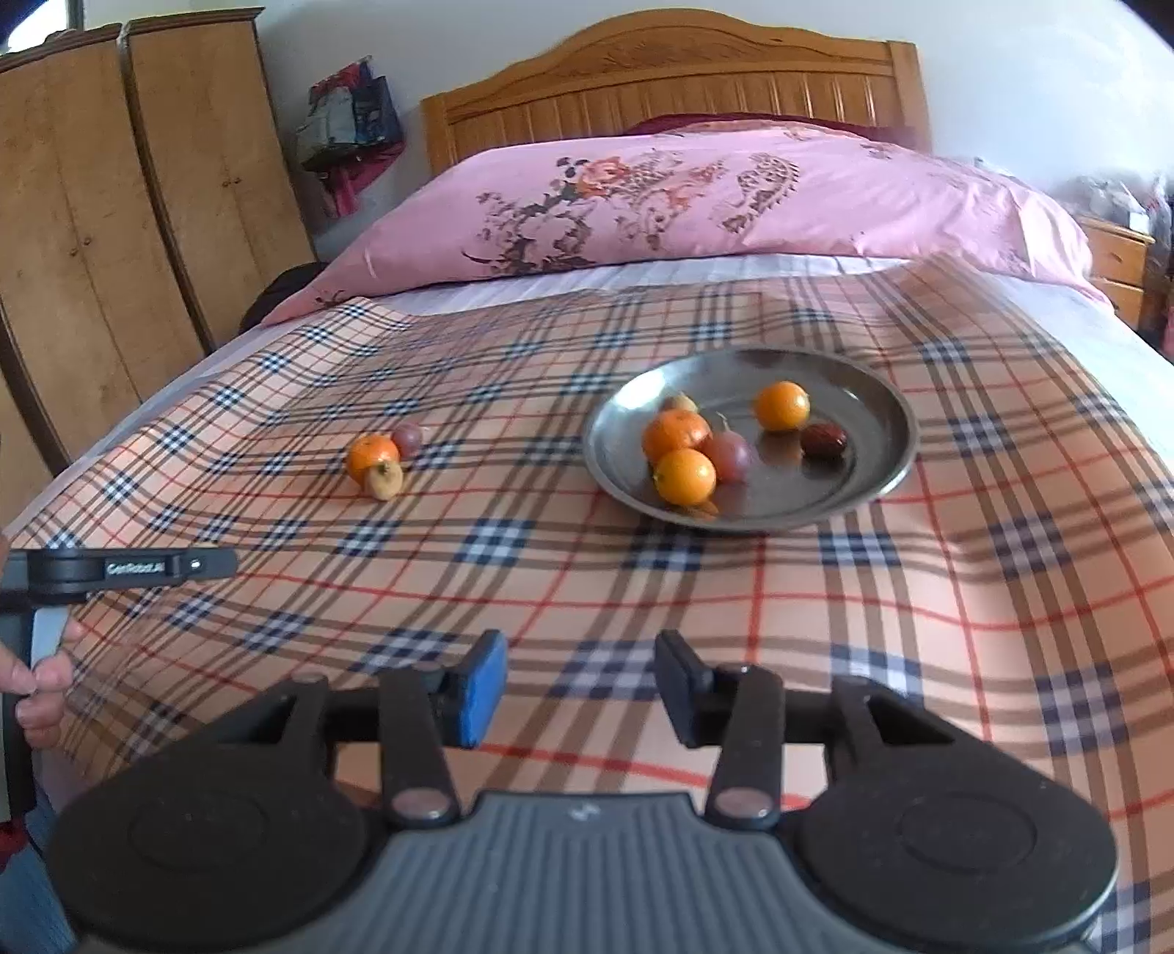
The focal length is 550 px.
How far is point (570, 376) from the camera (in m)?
0.475
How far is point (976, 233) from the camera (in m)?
0.680
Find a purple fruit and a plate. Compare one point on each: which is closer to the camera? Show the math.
Purple fruit: at (728, 456), depth ≈ 30.7 cm
Plate: at (872, 483), depth ≈ 26.9 cm
Compare the depths: 26.9 < 30.7
Answer: plate
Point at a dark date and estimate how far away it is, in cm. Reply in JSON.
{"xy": [823, 439], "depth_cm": 31.0}
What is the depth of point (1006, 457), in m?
0.258
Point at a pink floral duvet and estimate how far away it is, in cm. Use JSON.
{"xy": [660, 197], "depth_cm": 79.6}
